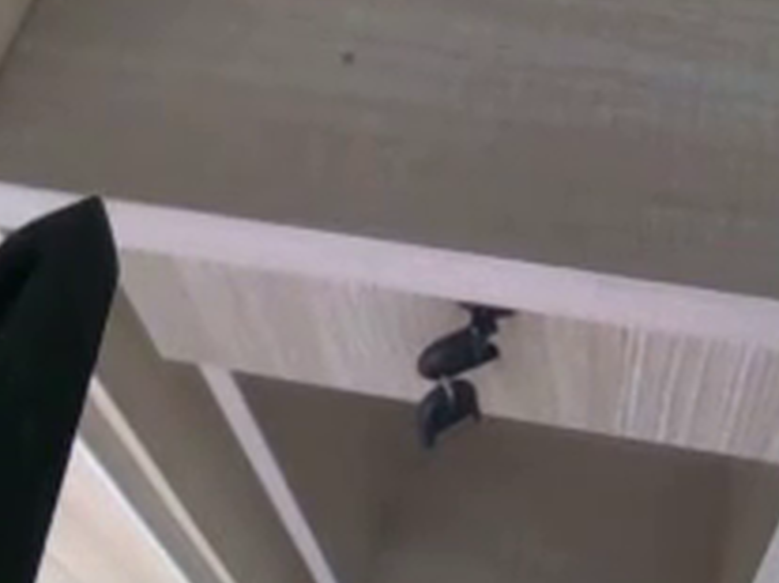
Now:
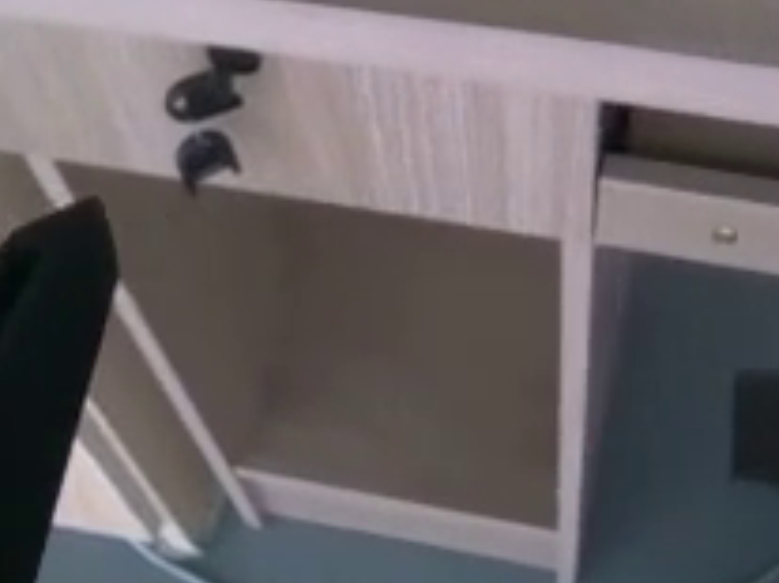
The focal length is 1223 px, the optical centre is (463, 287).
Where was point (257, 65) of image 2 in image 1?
[514, 315]
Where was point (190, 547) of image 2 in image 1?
out of view
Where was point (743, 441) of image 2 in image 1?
out of view
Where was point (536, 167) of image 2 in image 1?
out of view
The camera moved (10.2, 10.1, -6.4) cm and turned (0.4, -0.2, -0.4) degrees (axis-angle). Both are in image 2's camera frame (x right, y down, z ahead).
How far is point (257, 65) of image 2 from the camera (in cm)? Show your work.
Same point in image 1: (514, 315)
Lens distortion: small
Corrected for the turn = (514, 315) rotated by (-0.4, 0.2, 0.4) degrees = (518, 324)
Parallax in x = 518 - 257 = 261 px
Pixels from centre = 518 - 463 = 55 px
Depth = (focal length × move right - pixels from centre × move ahead) / parallax = (1223 × 10.2 - 55 × (-6.4)) / 261 = (12474.6 - (-352)) / 261 = 12826.6 / 261 = 49.1 cm
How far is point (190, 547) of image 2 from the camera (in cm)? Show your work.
Same point in image 1: out of view, so can't triangulate
Depth by eye ≈ 104.8 cm
